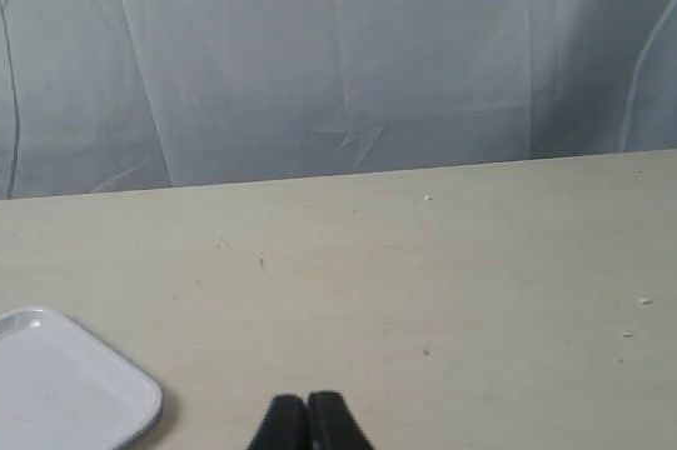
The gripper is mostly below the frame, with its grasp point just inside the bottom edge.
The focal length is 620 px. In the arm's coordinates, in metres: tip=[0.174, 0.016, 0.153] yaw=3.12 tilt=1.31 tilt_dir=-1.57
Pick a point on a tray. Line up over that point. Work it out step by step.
Tray: pixel (41, 426)
Where the gripper would land: below the picture
Gap right in the picture ≈ -0.174 m
Gap up in the picture ≈ 0.179 m
Picture right, in the arm's axes = (cos(yaw), sin(yaw)) = (cos(3.12), sin(3.12)) = (-1.000, 0.022)
Picture up, in the arm's axes = (-sin(yaw), cos(yaw)) = (-0.022, -1.000)
Move = gap right × picture right + gap up × picture up = -0.174 × (-1.000, 0.022) + 0.179 × (-0.022, -1.000) = (0.170, -0.183) m
Target = tip + move = (0.174, 0.016) + (0.170, -0.183) = (0.344, -0.167) m
Distance to move = √(0.170² + (-0.183)²) = 0.250 m
Lined up to begin with (within 0.02 m)? 0.250 ≥ 0.02, so no
